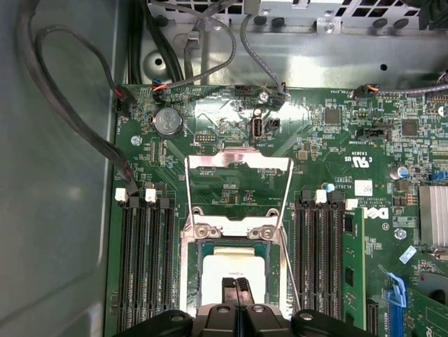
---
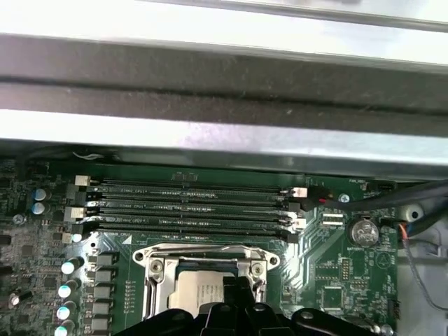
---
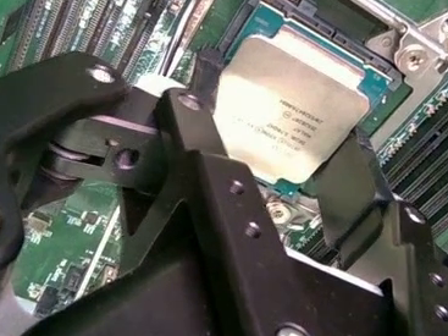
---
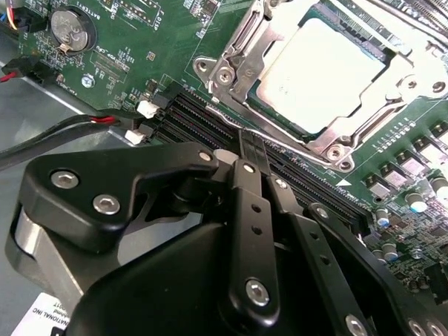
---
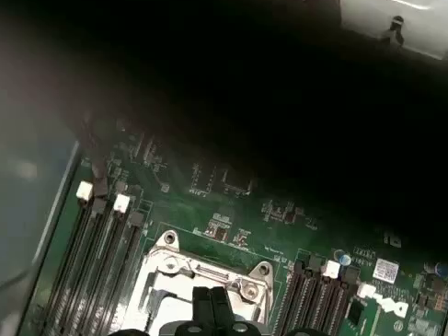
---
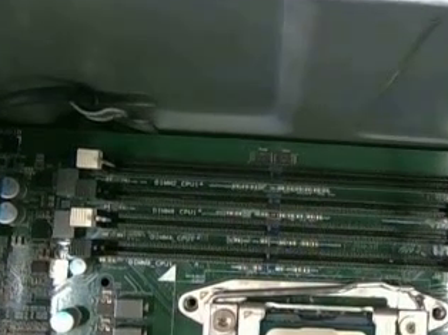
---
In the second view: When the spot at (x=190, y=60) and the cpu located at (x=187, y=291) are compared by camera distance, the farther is the cpu located at (x=187, y=291).
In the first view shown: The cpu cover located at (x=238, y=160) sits 0.16 metres from the camera.
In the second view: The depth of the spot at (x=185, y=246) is 0.19 metres.
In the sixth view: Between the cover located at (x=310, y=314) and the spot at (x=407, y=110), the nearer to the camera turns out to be the spot at (x=407, y=110).
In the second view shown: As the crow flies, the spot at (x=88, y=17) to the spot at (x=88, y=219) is 0.16 metres.
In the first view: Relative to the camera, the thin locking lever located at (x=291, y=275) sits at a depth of 0.18 metres.
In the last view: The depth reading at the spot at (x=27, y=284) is 0.22 metres.
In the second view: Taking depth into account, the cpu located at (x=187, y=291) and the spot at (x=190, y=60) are 0.17 metres apart.
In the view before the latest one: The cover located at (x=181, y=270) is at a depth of 0.20 metres.
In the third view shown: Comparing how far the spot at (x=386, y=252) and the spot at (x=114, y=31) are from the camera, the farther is the spot at (x=114, y=31).
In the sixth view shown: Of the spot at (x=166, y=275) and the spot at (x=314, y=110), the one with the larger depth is the spot at (x=166, y=275).
